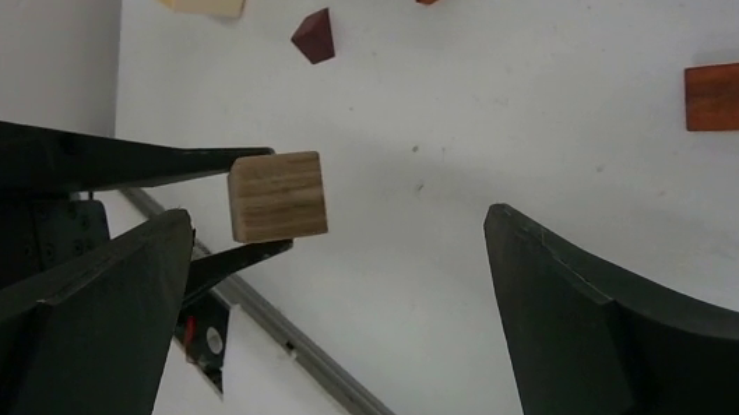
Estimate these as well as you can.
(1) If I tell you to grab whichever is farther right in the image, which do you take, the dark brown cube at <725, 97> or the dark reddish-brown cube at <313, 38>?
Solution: the dark brown cube
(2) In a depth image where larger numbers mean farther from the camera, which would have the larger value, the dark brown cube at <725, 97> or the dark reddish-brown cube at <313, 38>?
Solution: the dark reddish-brown cube
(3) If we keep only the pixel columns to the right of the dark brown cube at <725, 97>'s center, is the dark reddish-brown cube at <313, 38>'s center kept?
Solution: no
